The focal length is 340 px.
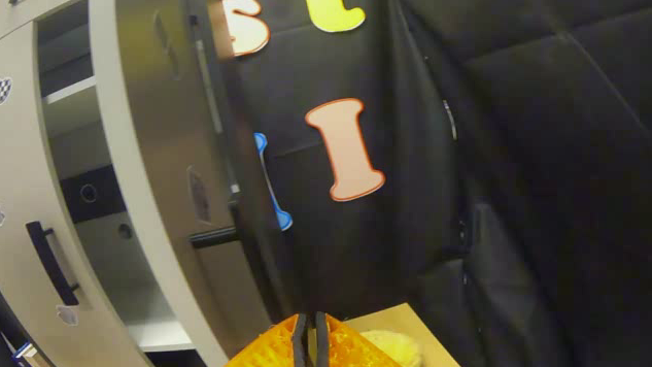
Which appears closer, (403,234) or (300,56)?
(300,56)

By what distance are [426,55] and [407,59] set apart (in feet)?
0.253

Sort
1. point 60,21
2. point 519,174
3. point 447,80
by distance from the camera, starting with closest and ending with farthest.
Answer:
point 60,21 < point 519,174 < point 447,80

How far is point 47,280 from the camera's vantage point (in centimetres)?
34.5

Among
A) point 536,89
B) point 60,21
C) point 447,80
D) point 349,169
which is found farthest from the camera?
point 349,169

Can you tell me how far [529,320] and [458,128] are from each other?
2.212 ft

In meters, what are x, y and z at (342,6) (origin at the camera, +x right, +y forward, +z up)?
(0.057, 0.891, 0.622)

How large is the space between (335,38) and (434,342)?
39.03 inches

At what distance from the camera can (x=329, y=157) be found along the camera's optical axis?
917 mm

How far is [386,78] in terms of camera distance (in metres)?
0.956

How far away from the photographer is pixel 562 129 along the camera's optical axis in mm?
438

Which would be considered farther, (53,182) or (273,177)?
(273,177)

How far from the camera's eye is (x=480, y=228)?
92.5 centimetres

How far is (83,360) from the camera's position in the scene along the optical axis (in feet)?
1.306

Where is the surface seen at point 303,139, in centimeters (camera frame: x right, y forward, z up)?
(-6.2, 89.6, 13.6)

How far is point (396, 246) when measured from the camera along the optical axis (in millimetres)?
1026

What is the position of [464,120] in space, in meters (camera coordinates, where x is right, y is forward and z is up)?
(0.370, 0.814, 0.190)

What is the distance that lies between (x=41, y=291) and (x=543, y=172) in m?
0.914

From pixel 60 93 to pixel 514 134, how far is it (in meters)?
0.790

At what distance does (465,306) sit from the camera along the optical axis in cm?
97.1

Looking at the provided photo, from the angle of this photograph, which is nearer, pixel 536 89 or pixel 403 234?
pixel 536 89

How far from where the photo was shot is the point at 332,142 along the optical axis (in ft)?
3.003

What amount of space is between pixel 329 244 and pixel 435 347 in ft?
1.462
